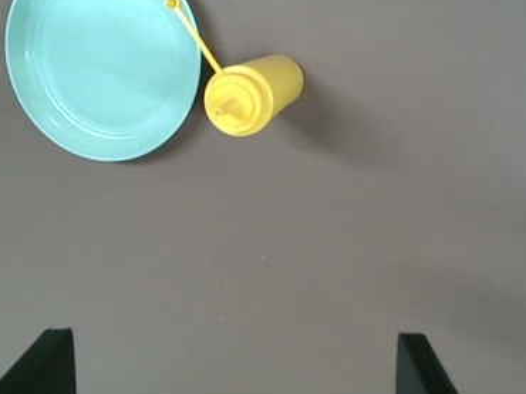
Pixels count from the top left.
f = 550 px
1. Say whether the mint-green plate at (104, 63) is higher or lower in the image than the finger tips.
higher
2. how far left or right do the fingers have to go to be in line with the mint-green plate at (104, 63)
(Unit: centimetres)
left by 15.1
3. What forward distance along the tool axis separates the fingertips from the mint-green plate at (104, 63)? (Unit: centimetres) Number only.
37.8
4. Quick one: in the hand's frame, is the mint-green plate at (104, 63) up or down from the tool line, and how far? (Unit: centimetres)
up by 9.5
